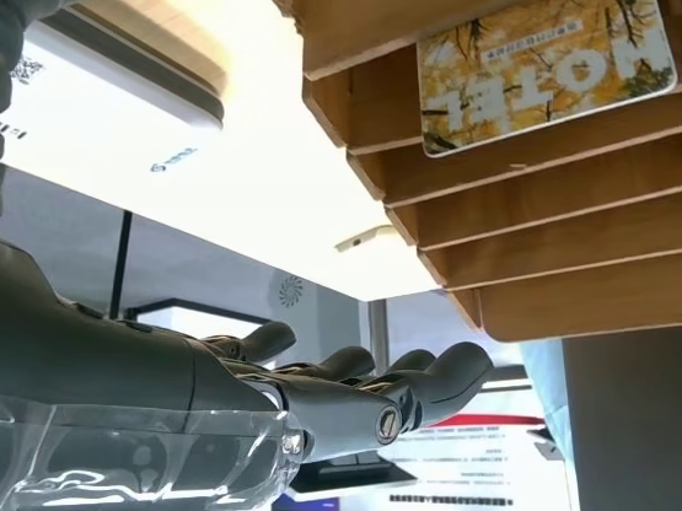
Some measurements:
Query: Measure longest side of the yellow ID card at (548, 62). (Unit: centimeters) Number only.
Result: 5.4
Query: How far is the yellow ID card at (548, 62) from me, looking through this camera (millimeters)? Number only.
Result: 118
